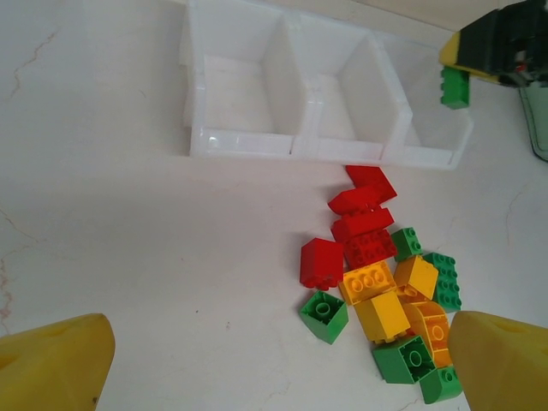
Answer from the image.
### Does moving the green brick at pixel x=406, y=241 a short way to the left in the image take it farther from the red lego at pixel x=322, y=256?
A: yes B: no
B: no

### From the camera's view, which way would the green brick at pixel x=406, y=241 have to be slid to move it away from the gripper, left or right?
A: right B: left
A: right

### If you slide a card upward over the picture from the bottom, which of the green lego at pixel x=324, y=314 or the green brick at pixel x=406, y=241 disappears later?
A: the green lego B: the green brick
B: the green brick

